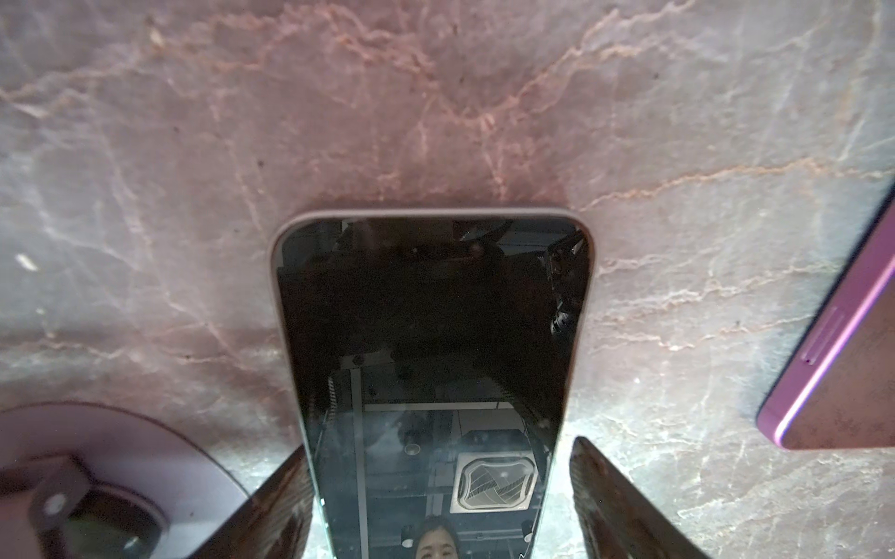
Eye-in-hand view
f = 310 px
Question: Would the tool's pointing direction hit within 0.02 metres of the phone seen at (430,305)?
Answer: no

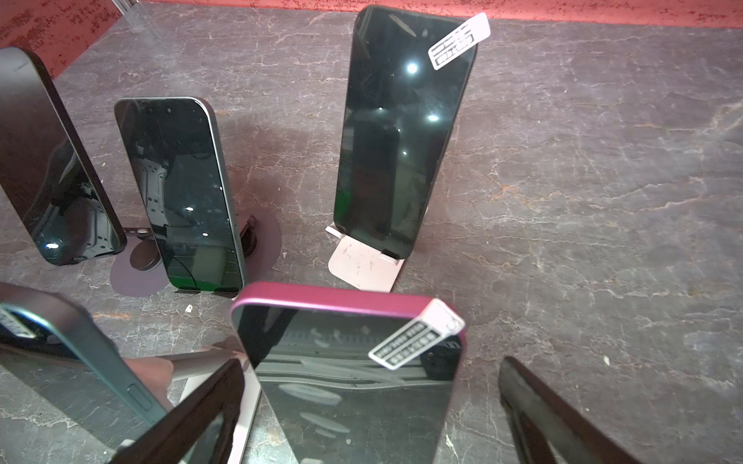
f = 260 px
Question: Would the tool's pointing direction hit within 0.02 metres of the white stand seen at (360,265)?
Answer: no

